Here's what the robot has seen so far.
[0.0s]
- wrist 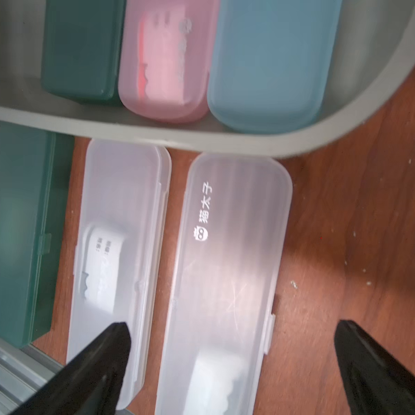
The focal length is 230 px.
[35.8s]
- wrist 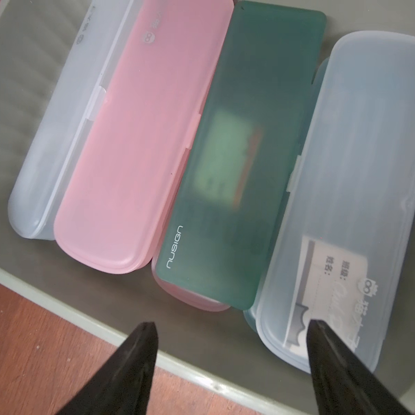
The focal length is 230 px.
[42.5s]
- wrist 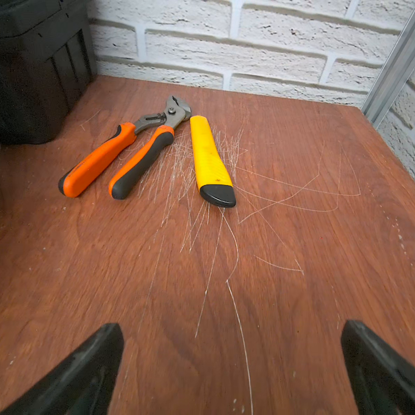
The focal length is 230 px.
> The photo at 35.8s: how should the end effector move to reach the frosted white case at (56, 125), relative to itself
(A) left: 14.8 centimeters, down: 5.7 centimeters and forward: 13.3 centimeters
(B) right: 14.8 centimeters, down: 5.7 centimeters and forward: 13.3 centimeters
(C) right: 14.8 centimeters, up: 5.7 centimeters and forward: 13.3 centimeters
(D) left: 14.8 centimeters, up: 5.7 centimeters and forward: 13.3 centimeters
(D) left: 14.8 centimeters, up: 5.7 centimeters and forward: 13.3 centimeters
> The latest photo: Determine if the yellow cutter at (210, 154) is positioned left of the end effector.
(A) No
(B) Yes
(B) Yes
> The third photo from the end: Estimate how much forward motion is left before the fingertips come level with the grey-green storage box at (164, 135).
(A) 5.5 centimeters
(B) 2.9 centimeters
(A) 5.5 centimeters
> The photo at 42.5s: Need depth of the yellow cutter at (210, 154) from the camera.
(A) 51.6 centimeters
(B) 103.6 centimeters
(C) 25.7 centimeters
(C) 25.7 centimeters
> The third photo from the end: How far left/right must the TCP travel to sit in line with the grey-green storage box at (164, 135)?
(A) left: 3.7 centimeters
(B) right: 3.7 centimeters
(A) left: 3.7 centimeters
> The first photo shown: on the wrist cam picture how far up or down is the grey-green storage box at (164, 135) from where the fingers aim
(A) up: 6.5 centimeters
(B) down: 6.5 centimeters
(A) up: 6.5 centimeters
